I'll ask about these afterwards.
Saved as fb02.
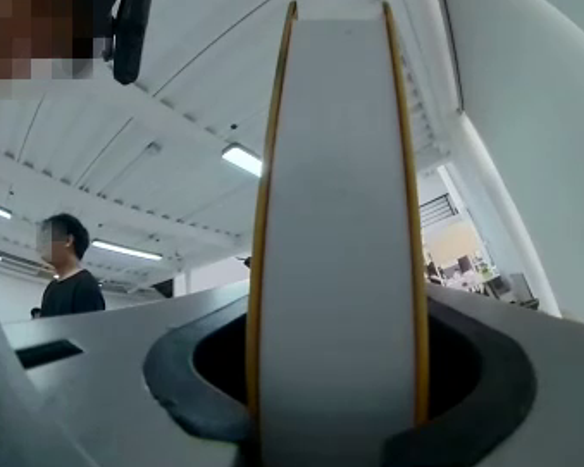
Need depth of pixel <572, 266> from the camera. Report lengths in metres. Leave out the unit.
0.95
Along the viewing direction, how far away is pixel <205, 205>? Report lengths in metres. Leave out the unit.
3.26
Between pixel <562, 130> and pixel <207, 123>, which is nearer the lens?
pixel <562, 130>
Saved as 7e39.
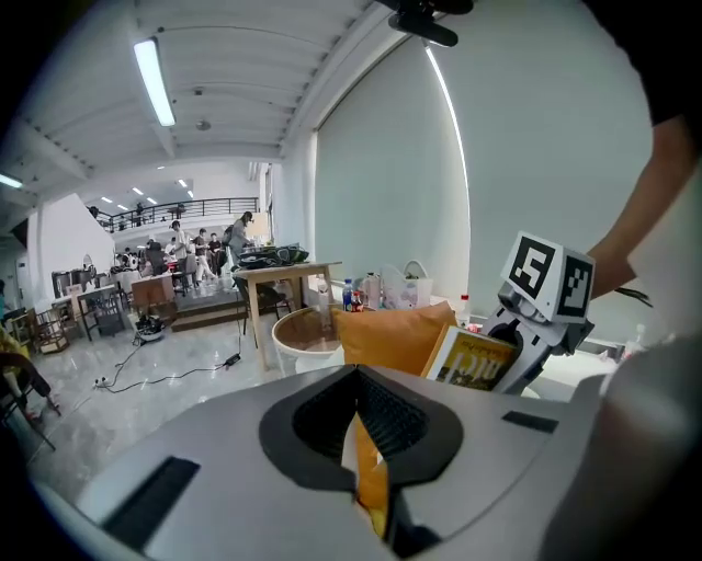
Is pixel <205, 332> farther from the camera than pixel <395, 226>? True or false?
True
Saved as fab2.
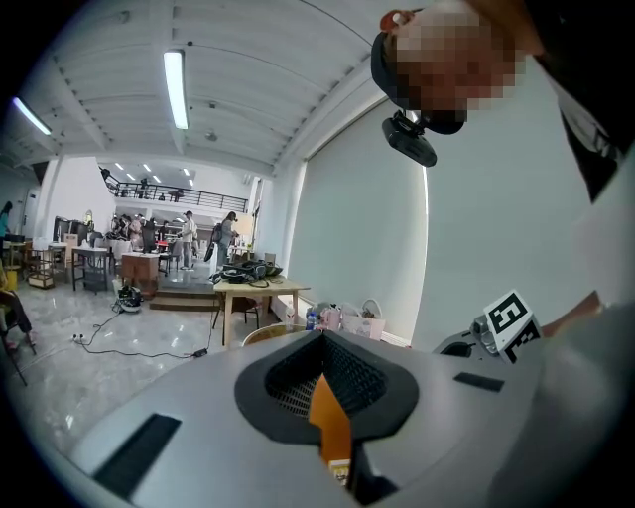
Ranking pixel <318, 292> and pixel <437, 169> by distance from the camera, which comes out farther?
pixel <318, 292>
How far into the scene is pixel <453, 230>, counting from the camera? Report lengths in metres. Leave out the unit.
0.61
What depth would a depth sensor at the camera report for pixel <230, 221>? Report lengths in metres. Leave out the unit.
2.75
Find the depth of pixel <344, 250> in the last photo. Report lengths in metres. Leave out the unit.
1.28
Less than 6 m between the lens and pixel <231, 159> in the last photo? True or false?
True
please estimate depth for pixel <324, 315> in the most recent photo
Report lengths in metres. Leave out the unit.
1.13
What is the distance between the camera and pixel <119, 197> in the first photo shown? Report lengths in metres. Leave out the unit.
2.79
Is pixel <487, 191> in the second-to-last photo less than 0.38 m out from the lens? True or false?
False
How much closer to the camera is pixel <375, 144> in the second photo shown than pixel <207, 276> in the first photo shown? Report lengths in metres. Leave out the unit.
4.17
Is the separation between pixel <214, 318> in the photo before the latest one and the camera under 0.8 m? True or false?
False
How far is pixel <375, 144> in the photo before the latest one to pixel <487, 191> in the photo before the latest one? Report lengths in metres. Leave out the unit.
0.89
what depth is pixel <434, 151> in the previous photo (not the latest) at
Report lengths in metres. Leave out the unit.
0.72
